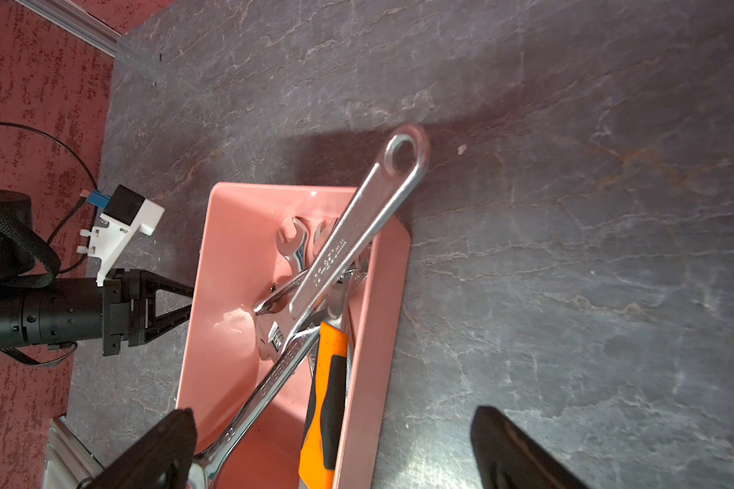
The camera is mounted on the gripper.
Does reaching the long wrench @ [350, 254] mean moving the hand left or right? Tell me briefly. The long wrench @ [350, 254] lies to the gripper's right.
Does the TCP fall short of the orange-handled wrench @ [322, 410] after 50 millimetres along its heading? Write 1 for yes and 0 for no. 1
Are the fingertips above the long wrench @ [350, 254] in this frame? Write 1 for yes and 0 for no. 0.
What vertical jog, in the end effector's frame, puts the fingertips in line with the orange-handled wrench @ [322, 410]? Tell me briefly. Shift 8.8 centimetres down.
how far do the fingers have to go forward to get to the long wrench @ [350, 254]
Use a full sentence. The along-axis distance from the fingertips to the long wrench @ [350, 254] works out to 10.0 centimetres.
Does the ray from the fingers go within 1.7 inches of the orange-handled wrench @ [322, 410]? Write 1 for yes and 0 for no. 0
